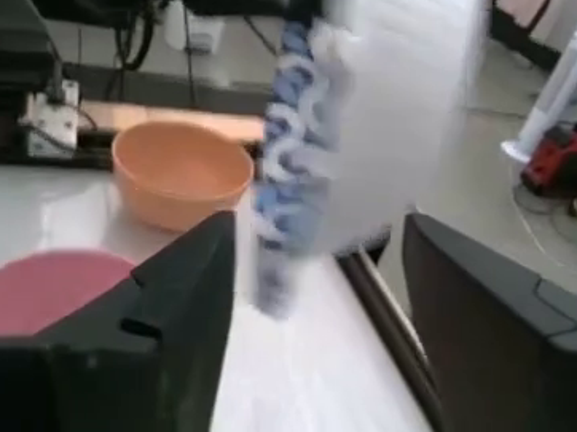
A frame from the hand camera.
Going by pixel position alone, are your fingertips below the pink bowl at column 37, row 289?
No.
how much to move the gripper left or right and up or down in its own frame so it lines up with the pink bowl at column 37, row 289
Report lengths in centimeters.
Left: 18.9 cm, down: 18.5 cm.
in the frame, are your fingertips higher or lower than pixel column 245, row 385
Higher.
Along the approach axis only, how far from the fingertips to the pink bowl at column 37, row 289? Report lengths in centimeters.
23.2 cm.
